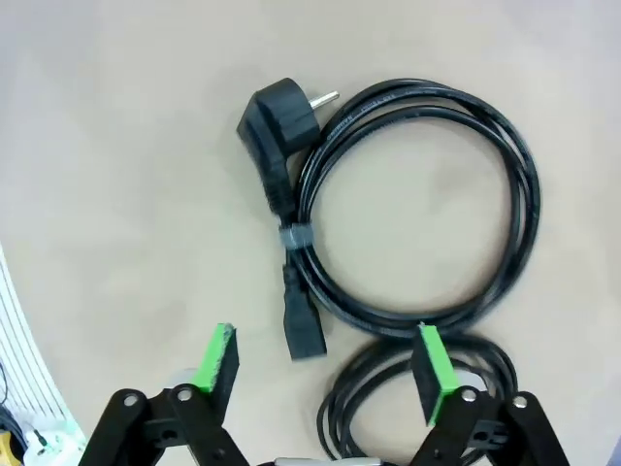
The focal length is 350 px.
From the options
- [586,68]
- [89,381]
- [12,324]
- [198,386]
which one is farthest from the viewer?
[12,324]

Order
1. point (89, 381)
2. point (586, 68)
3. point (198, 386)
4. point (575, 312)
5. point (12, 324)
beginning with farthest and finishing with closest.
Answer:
point (12, 324) → point (89, 381) → point (575, 312) → point (586, 68) → point (198, 386)

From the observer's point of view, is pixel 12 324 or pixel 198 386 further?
pixel 12 324

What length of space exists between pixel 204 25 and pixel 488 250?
0.225 meters

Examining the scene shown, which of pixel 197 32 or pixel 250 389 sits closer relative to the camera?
pixel 197 32

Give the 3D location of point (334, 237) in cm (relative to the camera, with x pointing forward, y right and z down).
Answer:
(20.7, 1.3, -0.2)

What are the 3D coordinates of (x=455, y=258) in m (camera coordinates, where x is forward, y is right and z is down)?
(0.208, 0.090, 0.011)

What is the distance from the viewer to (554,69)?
0.174 metres

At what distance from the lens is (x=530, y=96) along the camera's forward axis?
0.593 feet

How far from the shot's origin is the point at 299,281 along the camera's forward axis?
20.4 centimetres

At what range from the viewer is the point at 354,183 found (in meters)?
0.199

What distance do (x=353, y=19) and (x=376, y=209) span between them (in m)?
0.113

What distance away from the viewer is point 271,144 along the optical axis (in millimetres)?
166

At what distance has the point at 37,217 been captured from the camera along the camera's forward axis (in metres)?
0.211

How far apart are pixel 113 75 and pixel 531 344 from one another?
350 millimetres

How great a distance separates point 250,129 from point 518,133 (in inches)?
6.33

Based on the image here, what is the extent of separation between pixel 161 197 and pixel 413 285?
6.56 inches

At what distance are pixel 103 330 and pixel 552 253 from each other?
332 mm

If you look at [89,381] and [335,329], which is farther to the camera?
[89,381]

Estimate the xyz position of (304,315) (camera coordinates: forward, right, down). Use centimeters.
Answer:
(20.5, -0.5, 4.4)

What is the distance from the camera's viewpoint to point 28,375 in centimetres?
42.8

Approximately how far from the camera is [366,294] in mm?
215

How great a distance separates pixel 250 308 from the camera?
0.220 m
